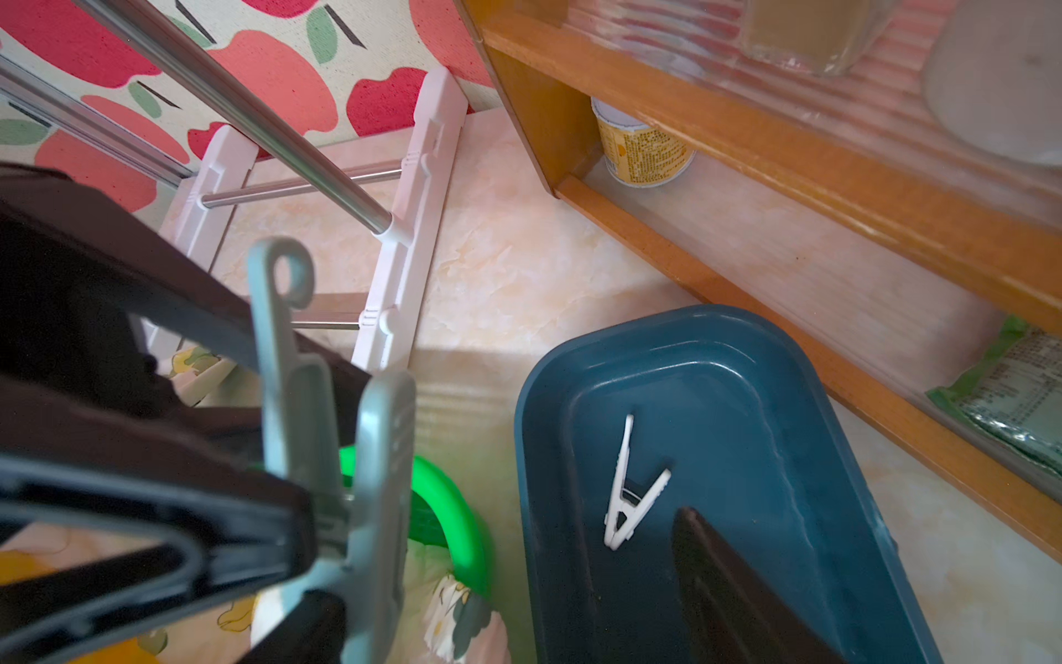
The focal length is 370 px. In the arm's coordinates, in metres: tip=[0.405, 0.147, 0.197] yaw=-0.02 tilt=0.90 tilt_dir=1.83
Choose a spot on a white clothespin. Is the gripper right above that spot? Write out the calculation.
White clothespin: pixel (626, 488)
Spot straight below the gripper: (621, 503)
Gap right in the picture ≈ 0.003 m
Gap up in the picture ≈ 0.009 m
Picture right, in the arm's axes = (cos(yaw), sin(yaw)) = (cos(-0.02), sin(-0.02)) = (1.000, -0.020)
Picture up, in the arm's axes = (-sin(yaw), cos(yaw)) = (0.020, 1.000)
Move = gap right × picture right + gap up × picture up = 0.003 × (1.000, -0.020) + 0.009 × (0.020, 1.000) = (0.003, 0.009) m
Target = tip + move = (0.405, 0.147) + (0.003, 0.009) = (0.408, 0.156) m
Length of the move = √(0.003² + 0.009²) = 0.009 m
Lined up (within 0.02 m)? 0.009 < 0.02, so yes
